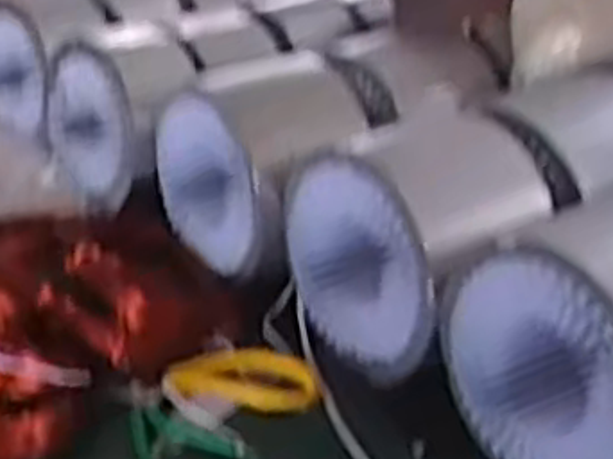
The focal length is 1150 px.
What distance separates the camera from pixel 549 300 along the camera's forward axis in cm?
62.8

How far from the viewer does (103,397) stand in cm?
74.2

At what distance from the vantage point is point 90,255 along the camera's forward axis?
0.834 metres

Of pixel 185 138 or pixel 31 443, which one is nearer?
pixel 31 443

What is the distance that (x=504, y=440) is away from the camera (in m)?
0.687

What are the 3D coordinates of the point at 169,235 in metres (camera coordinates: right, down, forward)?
(-0.113, 0.005, 0.943)

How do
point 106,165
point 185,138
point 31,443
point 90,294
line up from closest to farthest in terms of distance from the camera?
point 31,443 → point 90,294 → point 185,138 → point 106,165

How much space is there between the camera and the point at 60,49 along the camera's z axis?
0.997 meters

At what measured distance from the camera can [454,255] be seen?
686 millimetres

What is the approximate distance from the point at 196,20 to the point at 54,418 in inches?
18.65

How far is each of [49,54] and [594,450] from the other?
603 mm

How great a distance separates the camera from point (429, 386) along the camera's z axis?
2.601ft

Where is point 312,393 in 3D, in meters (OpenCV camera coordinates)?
(0.004, 0.108, 0.758)

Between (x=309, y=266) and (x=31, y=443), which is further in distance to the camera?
(x=309, y=266)

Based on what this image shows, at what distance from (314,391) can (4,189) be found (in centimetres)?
40.2

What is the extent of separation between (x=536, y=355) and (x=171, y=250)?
38.6cm

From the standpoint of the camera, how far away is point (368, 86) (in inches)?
35.99

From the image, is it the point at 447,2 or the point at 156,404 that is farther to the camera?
the point at 447,2

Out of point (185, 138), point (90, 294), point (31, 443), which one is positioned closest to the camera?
point (31, 443)

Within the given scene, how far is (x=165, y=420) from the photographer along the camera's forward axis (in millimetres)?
732

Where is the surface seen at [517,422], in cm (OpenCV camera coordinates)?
(11.9, 11.0, 67.4)

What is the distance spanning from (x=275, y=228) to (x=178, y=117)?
12.2 centimetres

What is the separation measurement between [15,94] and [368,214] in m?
0.507
